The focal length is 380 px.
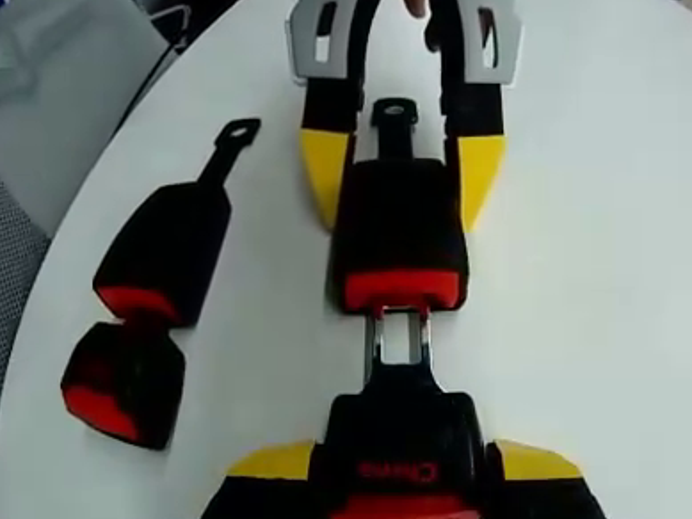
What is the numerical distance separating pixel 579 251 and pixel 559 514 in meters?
0.13

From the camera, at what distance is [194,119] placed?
0.855 feet

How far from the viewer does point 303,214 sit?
7.24 inches

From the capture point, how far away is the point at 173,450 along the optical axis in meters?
0.12

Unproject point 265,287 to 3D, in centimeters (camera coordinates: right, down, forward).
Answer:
(-3.5, 1.2, 16.2)

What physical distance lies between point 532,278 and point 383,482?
105 mm

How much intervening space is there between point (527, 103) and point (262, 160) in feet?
0.60

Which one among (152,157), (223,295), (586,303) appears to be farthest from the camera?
(152,157)

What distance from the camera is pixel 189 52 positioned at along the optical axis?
369 millimetres

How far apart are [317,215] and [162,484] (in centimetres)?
13.9

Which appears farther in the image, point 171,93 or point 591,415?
point 171,93

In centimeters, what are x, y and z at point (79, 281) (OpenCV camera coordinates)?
(-15.8, 1.0, 18.1)

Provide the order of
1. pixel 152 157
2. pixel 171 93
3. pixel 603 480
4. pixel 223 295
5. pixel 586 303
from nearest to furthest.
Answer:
pixel 603 480 < pixel 586 303 < pixel 223 295 < pixel 152 157 < pixel 171 93

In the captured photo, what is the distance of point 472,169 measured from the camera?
0.15 meters

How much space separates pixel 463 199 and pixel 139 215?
0.483ft

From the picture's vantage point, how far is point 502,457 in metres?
0.09

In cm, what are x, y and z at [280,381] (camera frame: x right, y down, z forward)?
(-2.6, 4.5, 13.6)

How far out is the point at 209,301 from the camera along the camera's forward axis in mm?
161

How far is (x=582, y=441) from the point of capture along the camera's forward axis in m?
0.10

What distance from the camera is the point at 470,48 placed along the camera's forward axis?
0.13 meters

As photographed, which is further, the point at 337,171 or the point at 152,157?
the point at 152,157

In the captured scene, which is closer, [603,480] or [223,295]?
[603,480]

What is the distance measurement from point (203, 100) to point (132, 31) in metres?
0.18
